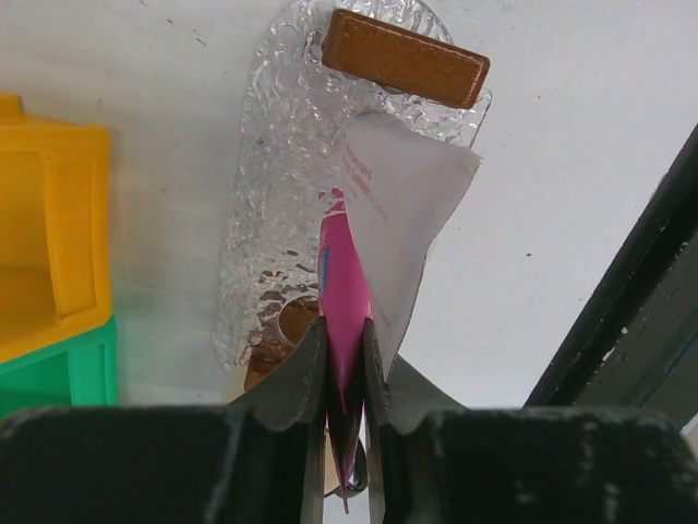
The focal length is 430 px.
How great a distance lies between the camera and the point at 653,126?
24.6 cm

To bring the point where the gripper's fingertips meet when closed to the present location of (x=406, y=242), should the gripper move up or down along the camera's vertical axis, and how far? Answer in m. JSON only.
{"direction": "up", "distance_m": 0.022}

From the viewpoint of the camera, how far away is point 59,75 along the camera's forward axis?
0.710 feet

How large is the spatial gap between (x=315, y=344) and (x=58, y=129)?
0.167 m

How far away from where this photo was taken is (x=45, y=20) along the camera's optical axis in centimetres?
20.3

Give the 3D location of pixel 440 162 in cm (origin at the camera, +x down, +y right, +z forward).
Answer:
(-1.9, 1.6, 8.0)

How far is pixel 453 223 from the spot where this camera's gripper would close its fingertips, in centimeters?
14.7

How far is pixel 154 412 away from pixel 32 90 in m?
0.260

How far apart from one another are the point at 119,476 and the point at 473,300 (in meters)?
0.295

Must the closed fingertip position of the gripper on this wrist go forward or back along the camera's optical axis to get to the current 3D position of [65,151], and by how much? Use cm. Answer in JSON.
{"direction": "forward", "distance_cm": 4.6}

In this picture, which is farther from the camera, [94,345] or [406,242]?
[94,345]

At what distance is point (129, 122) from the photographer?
23.0 centimetres

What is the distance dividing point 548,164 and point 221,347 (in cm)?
25.5

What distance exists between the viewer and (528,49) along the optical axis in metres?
0.220

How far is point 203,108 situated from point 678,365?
0.402 m

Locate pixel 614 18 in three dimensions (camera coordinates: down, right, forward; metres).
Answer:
(-0.126, 0.133, 0.214)

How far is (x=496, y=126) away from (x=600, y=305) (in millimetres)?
173

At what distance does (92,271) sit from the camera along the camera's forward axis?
9.35 inches

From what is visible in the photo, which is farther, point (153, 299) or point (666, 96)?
point (153, 299)

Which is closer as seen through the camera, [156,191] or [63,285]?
[63,285]

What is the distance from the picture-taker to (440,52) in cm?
14.6

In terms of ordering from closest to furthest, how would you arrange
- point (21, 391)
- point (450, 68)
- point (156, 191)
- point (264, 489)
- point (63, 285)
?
1. point (264, 489)
2. point (450, 68)
3. point (63, 285)
4. point (156, 191)
5. point (21, 391)

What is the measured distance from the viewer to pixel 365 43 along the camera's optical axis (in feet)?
0.468

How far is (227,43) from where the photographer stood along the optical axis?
21.2 centimetres

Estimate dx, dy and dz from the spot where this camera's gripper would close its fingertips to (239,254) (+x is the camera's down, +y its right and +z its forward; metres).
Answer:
(-0.025, -0.072, 0.127)

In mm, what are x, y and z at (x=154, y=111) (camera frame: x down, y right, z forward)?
(-83, -107, 228)

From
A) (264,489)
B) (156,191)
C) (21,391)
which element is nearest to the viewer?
(264,489)
